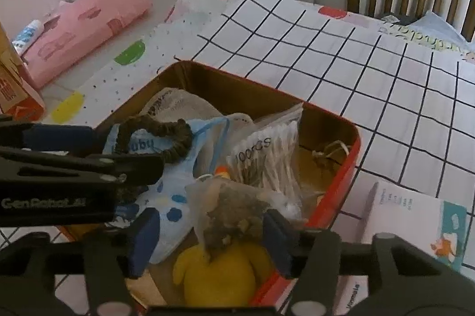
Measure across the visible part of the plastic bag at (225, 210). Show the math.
True span ≈ 5.4 cm
Opposite edges: (193, 221), (280, 194)
Span in pixels = sqrt((280 - 193)^2 + (221 - 194)^2) = 91 px
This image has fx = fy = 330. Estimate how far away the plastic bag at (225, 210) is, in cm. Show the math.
Depth = focal length * true span / span in pixels = 330 * 5.4 / 91 = 19.6 cm
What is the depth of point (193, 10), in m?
0.488
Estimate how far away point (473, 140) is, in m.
0.259
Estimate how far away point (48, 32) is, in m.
0.560
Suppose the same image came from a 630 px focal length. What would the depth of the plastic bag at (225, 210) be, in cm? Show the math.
Depth = focal length * true span / span in pixels = 630 * 5.4 / 91 = 37.4 cm
